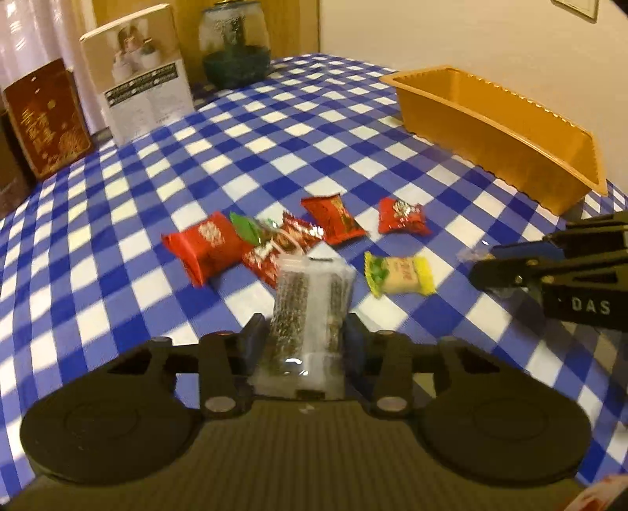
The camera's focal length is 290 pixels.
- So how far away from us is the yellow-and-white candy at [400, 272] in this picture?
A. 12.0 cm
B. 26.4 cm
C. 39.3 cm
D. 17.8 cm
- D.
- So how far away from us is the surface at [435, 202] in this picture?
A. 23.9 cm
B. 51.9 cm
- A.
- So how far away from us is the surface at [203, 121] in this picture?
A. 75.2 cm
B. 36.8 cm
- B.
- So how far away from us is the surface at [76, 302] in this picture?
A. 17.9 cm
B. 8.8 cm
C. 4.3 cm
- A.
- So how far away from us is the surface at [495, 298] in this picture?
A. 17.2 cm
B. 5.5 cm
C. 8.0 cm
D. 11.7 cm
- A.
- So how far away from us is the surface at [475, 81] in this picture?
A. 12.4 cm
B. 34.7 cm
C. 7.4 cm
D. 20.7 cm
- B.
